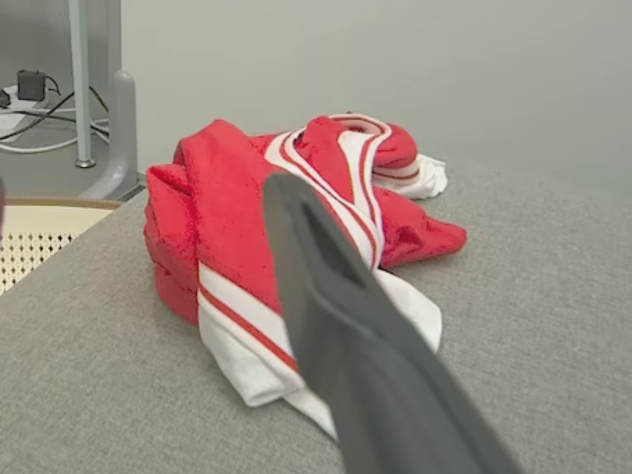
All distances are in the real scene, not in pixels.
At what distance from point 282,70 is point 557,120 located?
313 mm

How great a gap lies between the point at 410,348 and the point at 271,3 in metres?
0.805

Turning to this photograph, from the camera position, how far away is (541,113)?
773 millimetres

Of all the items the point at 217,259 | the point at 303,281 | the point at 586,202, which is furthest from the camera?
the point at 586,202

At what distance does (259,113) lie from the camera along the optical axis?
2.969ft

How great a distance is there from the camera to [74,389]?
0.950 feet

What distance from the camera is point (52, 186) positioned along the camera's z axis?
1.147 meters

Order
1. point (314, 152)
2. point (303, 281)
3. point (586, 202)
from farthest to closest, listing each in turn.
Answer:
1. point (586, 202)
2. point (314, 152)
3. point (303, 281)

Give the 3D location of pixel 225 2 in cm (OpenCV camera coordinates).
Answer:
(-11.0, -30.1, 84.7)

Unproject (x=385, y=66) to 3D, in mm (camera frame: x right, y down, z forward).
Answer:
(81, -199, 810)

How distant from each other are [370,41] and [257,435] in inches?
24.06

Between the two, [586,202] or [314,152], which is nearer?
[314,152]

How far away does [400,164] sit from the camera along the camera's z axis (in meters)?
0.428

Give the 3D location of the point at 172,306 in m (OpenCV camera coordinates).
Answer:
(-0.069, 0.034, 0.333)

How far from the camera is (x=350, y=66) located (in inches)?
32.49

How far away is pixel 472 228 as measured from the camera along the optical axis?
430 mm

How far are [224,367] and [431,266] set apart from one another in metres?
0.147

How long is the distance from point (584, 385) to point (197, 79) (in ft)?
2.321

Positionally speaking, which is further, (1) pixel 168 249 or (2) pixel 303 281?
(1) pixel 168 249

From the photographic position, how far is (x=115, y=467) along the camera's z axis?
26.0 centimetres

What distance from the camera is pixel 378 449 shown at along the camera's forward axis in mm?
71

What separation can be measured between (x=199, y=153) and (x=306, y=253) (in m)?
0.253
